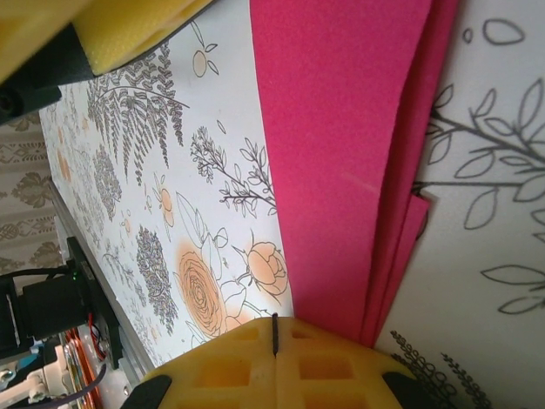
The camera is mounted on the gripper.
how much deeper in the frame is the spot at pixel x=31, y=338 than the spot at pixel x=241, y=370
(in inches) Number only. 11.2
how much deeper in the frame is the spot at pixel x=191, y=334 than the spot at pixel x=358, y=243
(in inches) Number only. 3.8
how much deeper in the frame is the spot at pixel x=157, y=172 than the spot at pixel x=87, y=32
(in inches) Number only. 3.4
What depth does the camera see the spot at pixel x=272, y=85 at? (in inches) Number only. 2.9
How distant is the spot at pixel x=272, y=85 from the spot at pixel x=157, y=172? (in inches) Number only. 3.8
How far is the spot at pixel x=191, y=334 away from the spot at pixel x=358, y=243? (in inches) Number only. 4.9
